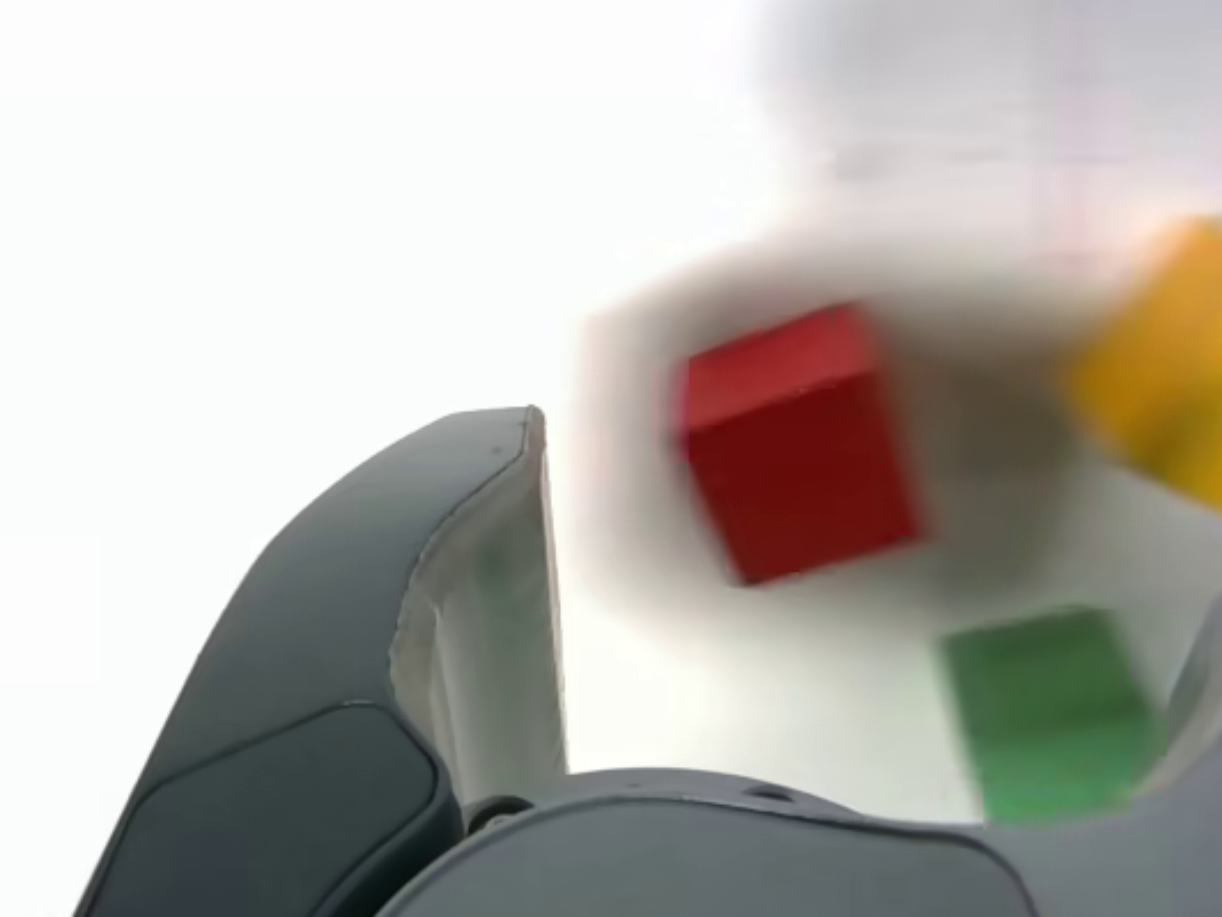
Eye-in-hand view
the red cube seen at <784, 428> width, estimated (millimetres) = 38
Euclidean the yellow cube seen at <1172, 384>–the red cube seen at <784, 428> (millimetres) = 68
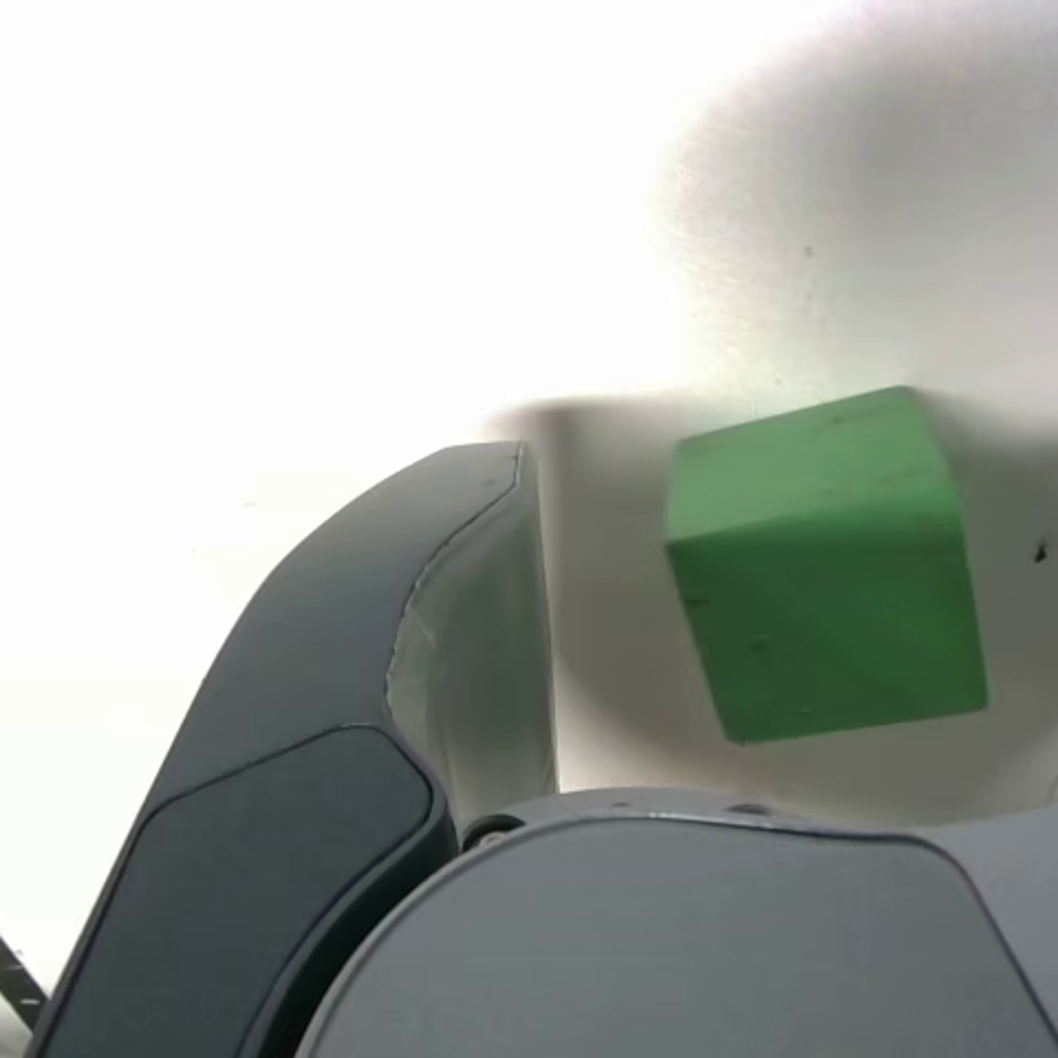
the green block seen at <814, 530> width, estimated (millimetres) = 39
